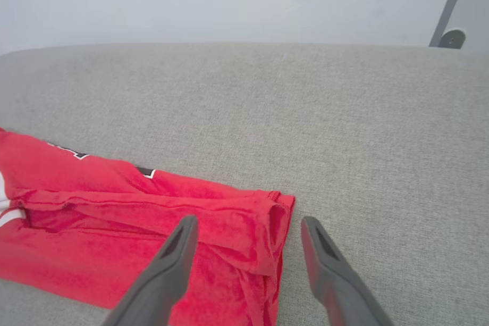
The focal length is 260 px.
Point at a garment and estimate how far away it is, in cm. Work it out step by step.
Position in the image: (130, 220)
Edge pixels: (80, 301), (114, 159)
Span in pixels = √((114 − 80)² + (301 − 159)²) = 146 px
Real span ≈ 13.0 cm
Distance from the camera = focal length × real span / span in pixels = 260 × 13.0 / 146 = 23.2 cm
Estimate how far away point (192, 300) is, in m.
0.20
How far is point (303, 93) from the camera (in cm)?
30.0
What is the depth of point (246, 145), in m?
0.27
